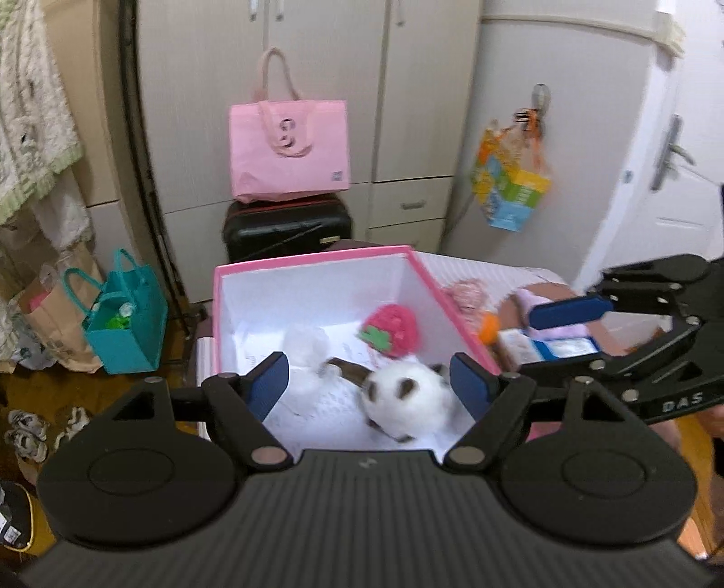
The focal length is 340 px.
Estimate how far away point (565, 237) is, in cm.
78.2
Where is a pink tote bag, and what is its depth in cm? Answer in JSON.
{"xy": [290, 149], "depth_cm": 81.7}
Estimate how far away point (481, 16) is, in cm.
87.1
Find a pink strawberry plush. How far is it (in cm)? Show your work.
Location: (392, 330)
Opposite edges: (373, 312), (414, 353)
Span in pixels = sqrt((414 - 373)**2 + (353 - 312)**2) = 58 px
Actual span ~ 6.4 cm
Depth = focal length * actual span / span in pixels = 340 * 6.4 / 58 = 37.5 cm
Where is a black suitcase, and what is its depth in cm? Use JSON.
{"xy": [290, 226], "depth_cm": 85.1}
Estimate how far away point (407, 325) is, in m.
0.360
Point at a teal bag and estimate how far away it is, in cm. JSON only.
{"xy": [127, 317], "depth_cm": 77.6}
